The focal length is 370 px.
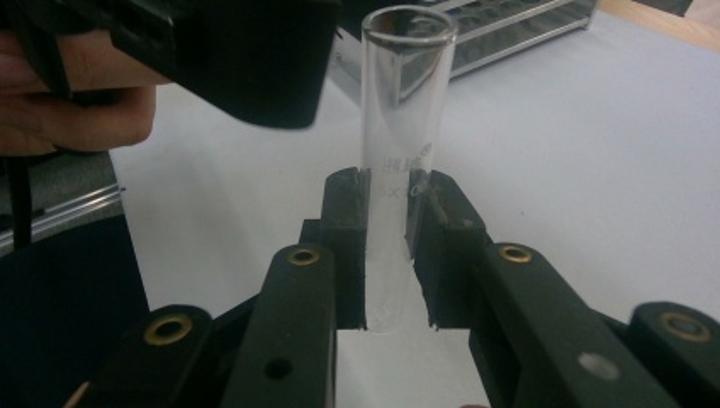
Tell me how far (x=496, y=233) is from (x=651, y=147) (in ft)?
0.479

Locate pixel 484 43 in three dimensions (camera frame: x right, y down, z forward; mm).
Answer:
(107, -137, 311)

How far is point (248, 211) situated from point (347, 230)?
0.177 meters

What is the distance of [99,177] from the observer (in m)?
1.161

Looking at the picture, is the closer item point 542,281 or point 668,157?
point 542,281

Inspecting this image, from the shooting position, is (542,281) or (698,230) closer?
(542,281)

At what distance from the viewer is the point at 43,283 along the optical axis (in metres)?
0.255

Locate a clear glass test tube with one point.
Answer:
(399,128)

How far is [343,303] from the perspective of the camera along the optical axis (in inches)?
3.06

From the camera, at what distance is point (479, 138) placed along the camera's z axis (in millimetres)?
272

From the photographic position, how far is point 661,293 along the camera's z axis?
0.628 ft

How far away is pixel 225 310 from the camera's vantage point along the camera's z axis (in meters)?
0.194

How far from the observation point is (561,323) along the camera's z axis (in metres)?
0.056

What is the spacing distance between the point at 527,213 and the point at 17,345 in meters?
0.324

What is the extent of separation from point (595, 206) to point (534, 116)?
0.299 ft

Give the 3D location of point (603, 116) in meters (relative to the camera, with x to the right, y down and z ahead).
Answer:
(0.190, -0.068, 0.283)

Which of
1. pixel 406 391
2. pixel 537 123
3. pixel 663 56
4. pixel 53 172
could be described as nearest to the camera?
pixel 406 391

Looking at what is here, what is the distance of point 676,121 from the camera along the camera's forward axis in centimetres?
27.6
